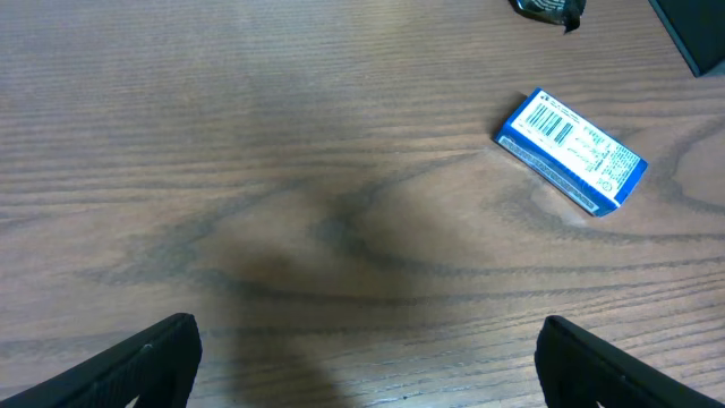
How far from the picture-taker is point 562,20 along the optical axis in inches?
10.30

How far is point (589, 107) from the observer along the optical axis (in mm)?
244

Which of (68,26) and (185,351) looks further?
(68,26)

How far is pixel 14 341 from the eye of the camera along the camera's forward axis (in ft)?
0.59

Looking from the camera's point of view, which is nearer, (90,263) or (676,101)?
(90,263)

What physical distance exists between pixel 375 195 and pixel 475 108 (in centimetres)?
9.0

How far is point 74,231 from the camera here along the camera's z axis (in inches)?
7.83

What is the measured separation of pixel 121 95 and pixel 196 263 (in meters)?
0.12

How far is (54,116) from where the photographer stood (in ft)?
0.73

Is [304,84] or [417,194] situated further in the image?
[304,84]

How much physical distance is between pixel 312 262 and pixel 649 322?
0.18 meters

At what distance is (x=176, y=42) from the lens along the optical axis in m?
0.24

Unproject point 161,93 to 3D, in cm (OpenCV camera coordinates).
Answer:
(-12.9, -7.0, 23.1)

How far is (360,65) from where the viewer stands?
0.25 meters

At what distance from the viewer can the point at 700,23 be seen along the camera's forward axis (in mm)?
254

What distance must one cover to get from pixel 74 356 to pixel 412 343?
0.17 metres

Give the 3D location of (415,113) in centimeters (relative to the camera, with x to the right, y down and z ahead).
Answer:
(3.2, -5.8, 23.5)

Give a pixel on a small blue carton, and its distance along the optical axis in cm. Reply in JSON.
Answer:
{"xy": [572, 152], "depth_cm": 20.5}
